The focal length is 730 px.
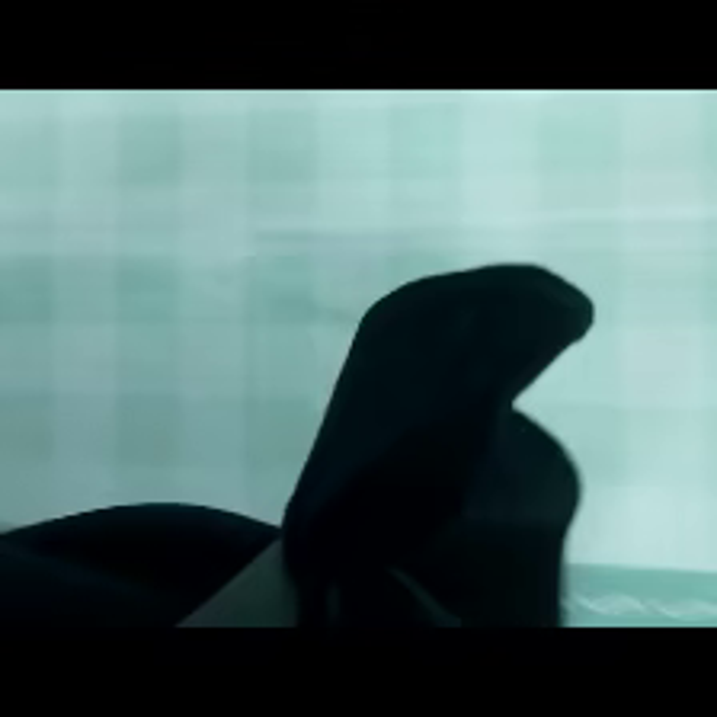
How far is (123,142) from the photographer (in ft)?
1.45

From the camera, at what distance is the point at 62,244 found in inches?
17.66

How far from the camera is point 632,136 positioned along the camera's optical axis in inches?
15.23

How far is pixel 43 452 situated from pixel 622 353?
0.34 m

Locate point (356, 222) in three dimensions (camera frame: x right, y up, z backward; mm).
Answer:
(26, 100, -416)

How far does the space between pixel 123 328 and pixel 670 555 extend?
32.8 cm

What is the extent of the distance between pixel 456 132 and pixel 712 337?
17.2 centimetres

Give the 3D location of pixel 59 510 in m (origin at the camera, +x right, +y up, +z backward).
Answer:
(-0.155, -0.069, -0.450)

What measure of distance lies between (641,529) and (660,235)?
0.503ft

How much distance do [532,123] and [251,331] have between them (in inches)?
7.57

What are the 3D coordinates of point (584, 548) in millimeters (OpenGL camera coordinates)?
(143, -79, -385)

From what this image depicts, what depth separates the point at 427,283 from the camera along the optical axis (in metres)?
0.40

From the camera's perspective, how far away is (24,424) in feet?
1.49

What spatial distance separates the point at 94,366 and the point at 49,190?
0.11 metres

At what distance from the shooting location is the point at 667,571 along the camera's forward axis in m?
0.38

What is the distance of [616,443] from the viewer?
1.262 feet

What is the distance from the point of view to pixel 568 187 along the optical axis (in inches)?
15.49

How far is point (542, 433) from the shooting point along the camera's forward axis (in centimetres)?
39.2
